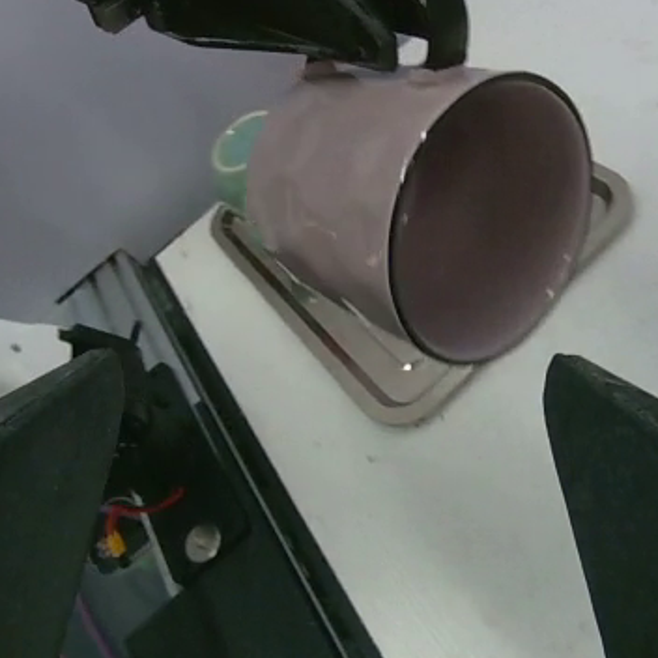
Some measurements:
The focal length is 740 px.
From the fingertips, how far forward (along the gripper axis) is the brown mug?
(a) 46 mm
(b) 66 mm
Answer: b
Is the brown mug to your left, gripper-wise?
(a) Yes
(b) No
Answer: b
